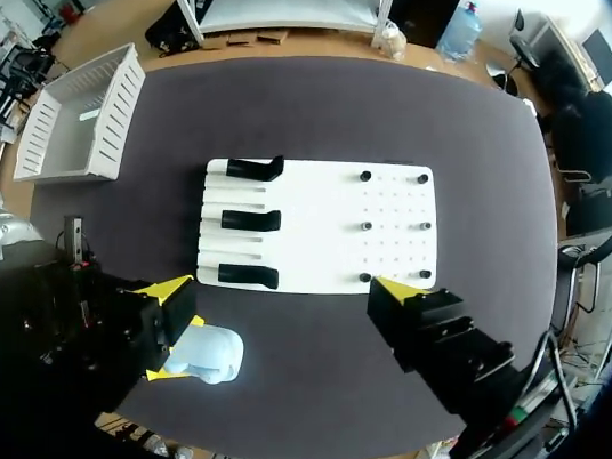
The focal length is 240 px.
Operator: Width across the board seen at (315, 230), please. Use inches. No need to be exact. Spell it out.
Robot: six inches
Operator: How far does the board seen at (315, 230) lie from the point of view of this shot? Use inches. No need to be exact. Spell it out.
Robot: eleven inches
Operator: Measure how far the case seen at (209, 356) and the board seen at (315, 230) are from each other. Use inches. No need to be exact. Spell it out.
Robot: eight inches
